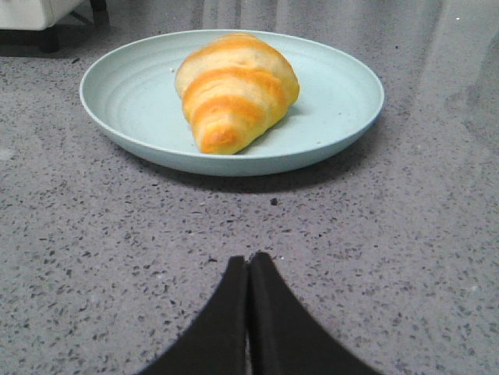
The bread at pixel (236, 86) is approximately 0.08 m in width.
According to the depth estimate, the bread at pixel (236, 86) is 0.23 m from the camera.
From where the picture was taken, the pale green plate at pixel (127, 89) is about 0.29 m away.
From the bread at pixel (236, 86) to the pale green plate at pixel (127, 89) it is 0.10 m.
